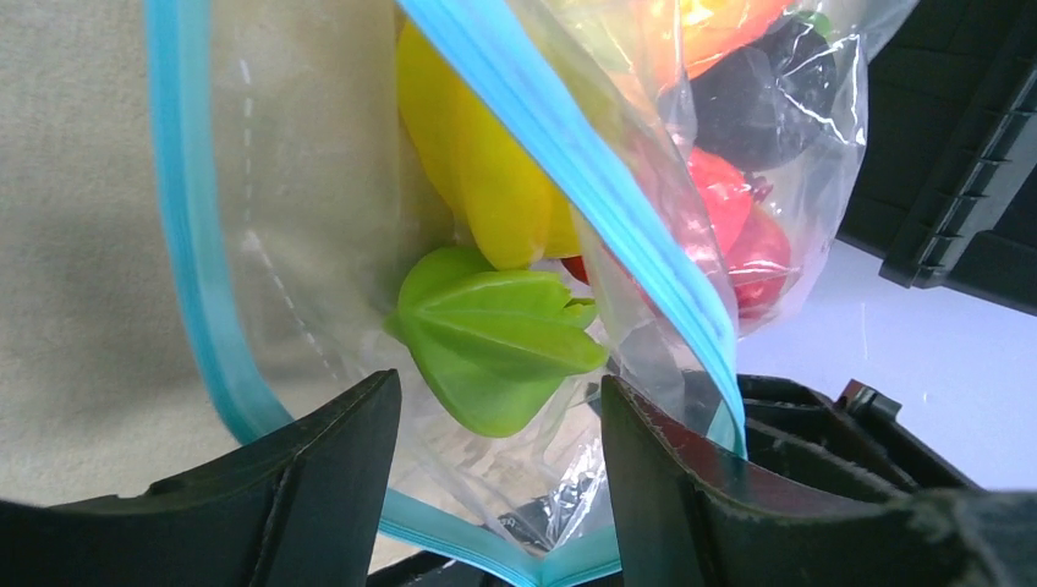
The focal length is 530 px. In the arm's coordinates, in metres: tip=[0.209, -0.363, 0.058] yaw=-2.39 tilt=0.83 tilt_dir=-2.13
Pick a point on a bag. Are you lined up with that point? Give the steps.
Bag: pixel (351, 272)
Going straight down, the gripper lands at: (483, 371)
Gap right in the picture ≈ -0.014 m
Gap up in the picture ≈ 0.021 m
Picture right, in the arm's axes = (cos(yaw), sin(yaw)) = (cos(-2.39), sin(-2.39)) = (-0.731, -0.683)
Picture up, in the arm's axes = (-sin(yaw), cos(yaw)) = (0.683, -0.731)
Move = gap right * picture right + gap up * picture up = -0.014 * (-0.731, -0.683) + 0.021 * (0.683, -0.731) = (0.025, -0.006) m
New position = tip + move = (0.209, -0.363) + (0.025, -0.006) = (0.234, -0.369) m
Distance to move = sqrt(0.025^2 + (-0.006)^2) = 0.026 m
Lined up (within 0.02 m)? 0.026 >= 0.02, so no
